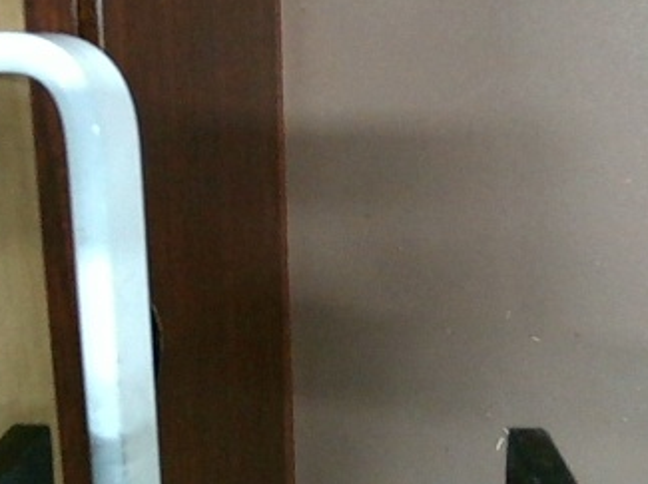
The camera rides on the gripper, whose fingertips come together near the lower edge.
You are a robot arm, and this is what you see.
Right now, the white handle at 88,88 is 3.5 inches from the gripper tips.
